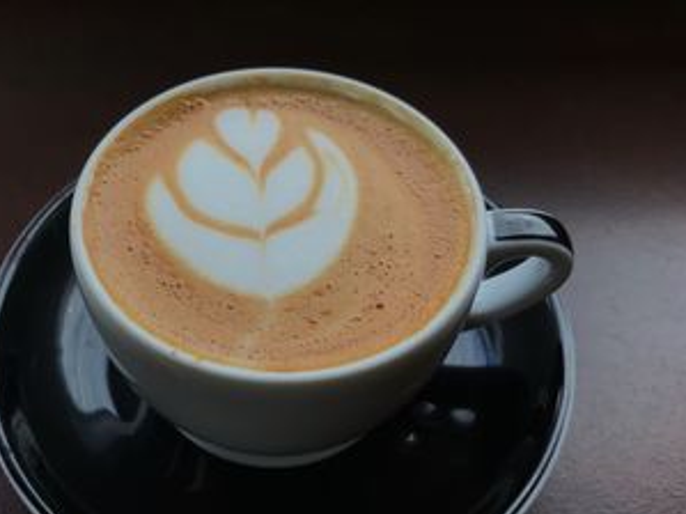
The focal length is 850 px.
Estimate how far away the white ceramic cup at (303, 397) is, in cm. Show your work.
Edge pixels: (119, 370), (440, 128)
Actual span: about 8.9 cm
Span in pixels = sqrt((440 - 119)^2 + (370 - 128)^2) = 402 px
Depth = focal length * actual span / span in pixels = 850 * 8.9 / 402 = 18.8 cm
